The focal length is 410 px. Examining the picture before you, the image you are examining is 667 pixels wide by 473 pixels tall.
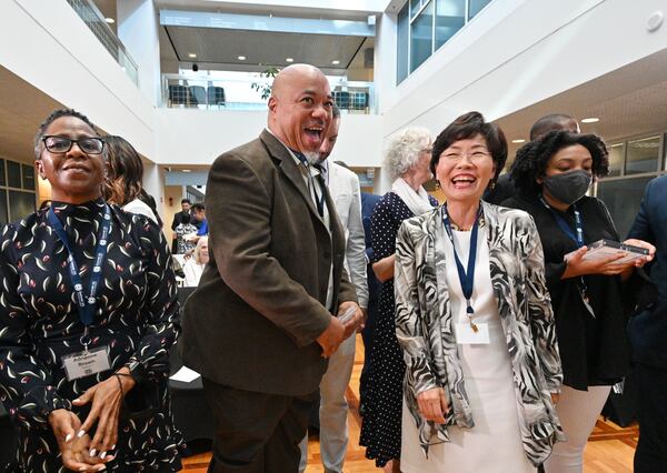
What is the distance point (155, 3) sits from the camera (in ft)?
32.8

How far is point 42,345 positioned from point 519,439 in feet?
4.71

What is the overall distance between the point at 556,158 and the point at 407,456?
49.5 inches

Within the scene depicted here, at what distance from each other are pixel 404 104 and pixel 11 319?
9597 mm

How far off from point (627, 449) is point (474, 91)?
18.4ft

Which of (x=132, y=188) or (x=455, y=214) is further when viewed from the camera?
(x=132, y=188)

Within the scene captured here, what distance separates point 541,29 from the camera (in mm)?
5008

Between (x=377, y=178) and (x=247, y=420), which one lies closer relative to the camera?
(x=247, y=420)

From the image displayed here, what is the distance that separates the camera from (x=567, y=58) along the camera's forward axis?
4621 millimetres

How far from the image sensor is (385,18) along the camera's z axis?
1075 cm

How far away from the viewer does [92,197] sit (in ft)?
4.11

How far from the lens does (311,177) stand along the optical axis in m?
1.43

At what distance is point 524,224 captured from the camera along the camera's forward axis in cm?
137

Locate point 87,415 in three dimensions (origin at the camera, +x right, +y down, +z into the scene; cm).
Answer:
(-69, 50, 115)

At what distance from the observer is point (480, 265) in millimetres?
1347

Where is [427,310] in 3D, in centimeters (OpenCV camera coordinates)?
(31, 24, 134)

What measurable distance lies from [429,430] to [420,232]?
25.1 inches

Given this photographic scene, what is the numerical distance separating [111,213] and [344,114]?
10.2 meters

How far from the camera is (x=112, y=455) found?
118 cm

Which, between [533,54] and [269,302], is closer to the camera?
[269,302]

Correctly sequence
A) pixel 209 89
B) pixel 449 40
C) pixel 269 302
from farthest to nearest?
pixel 209 89
pixel 449 40
pixel 269 302

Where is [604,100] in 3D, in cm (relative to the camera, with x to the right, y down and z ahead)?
(327, -164, 493)

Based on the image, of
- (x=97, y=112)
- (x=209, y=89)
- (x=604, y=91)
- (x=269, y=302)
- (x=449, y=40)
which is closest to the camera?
(x=269, y=302)
